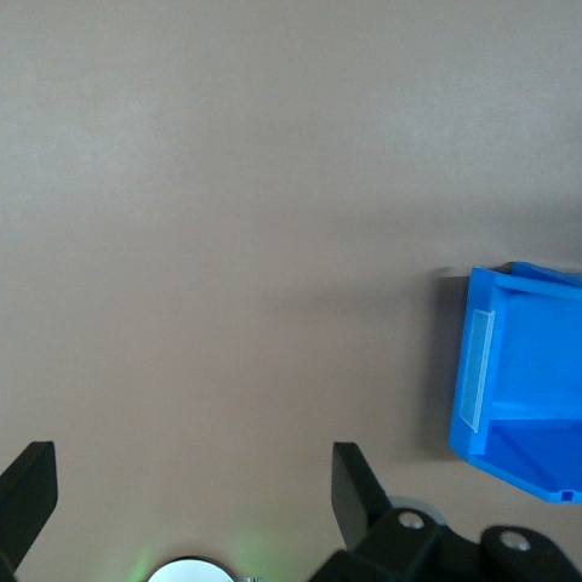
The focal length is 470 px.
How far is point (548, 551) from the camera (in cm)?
9.4
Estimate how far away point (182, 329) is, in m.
0.615
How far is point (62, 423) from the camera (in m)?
0.652
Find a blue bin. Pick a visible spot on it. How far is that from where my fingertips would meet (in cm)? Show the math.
Where the fingertips would meet: at (194, 473), depth ≈ 16.4 cm
Blue bin: at (531, 394), depth ≈ 63.1 cm
Ahead = object depth - fingertip depth = 63.1 - 16.4 = 46.7 cm
Right of the fingertips ≈ 42.7 cm
Down from the fingertips ≈ 7.1 cm
Straight-line distance = sqrt(ahead^2 + right^2 + down^2) = sqrt(46.7^2 + 42.7^2 + 7.1^2) = 63.7 cm
